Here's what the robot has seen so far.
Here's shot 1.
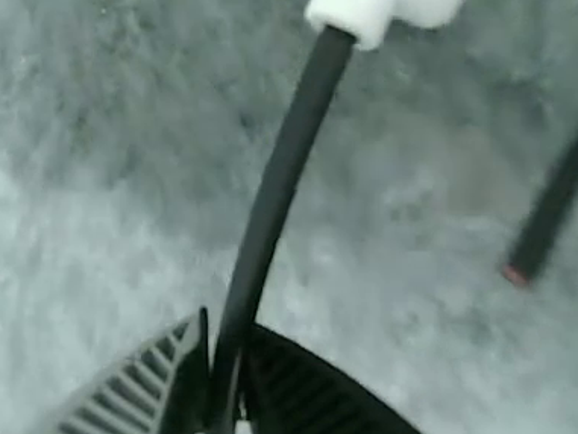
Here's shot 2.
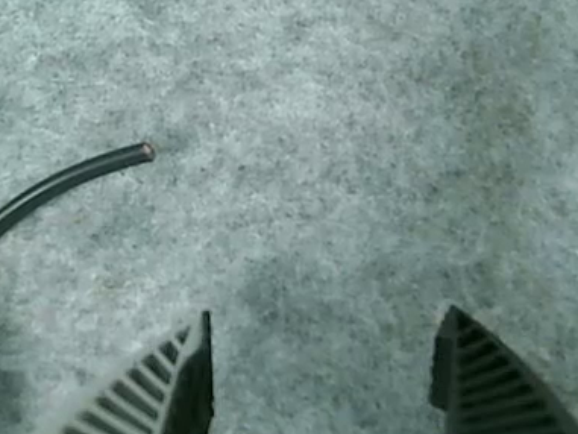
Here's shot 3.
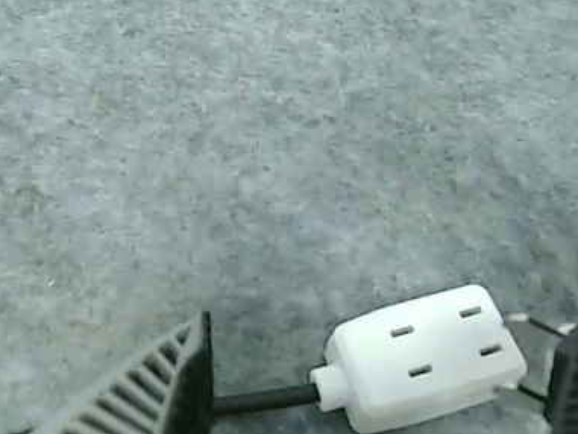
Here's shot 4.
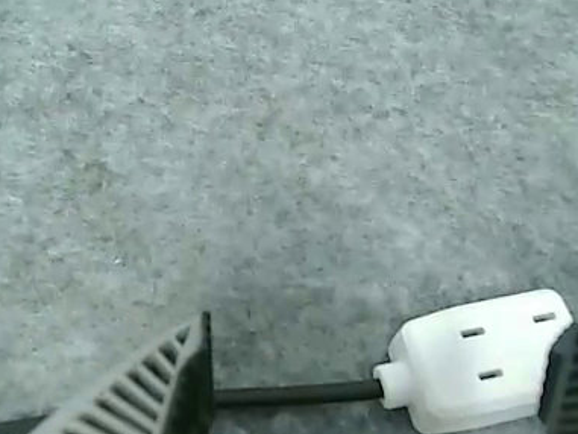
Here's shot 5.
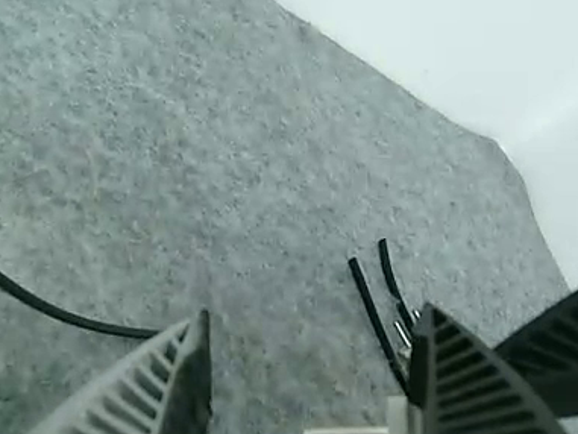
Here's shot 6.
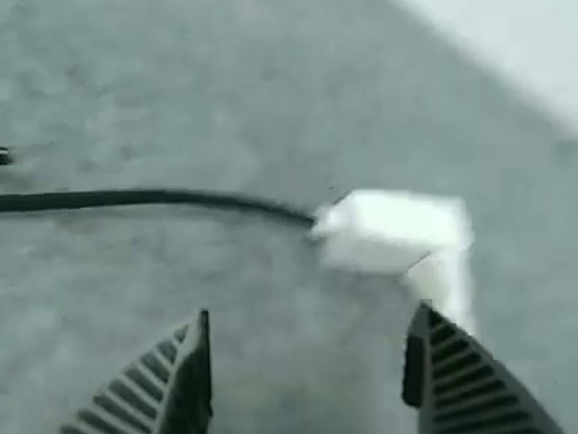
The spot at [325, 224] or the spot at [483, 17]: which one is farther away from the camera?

It would be the spot at [483, 17].

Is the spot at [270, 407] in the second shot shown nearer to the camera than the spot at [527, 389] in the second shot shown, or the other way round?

The spot at [527, 389] in the second shot shown, I think.

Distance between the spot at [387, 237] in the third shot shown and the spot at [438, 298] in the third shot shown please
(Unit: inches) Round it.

That's roughly 1 inch.

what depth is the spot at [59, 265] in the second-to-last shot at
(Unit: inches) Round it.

8 inches or so.

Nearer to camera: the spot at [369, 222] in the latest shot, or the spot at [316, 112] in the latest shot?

The closer one is the spot at [369, 222] in the latest shot.

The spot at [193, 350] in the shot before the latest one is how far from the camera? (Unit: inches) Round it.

5 inches or so.

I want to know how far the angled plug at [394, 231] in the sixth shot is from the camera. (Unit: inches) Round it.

The angled plug at [394, 231] in the sixth shot sits about 8 inches away.

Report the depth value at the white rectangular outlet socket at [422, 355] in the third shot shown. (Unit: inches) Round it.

Roughly 6 inches.

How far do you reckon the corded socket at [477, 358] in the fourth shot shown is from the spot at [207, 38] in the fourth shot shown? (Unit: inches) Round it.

5 inches

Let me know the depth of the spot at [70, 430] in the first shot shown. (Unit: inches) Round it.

Roughly 4 inches.

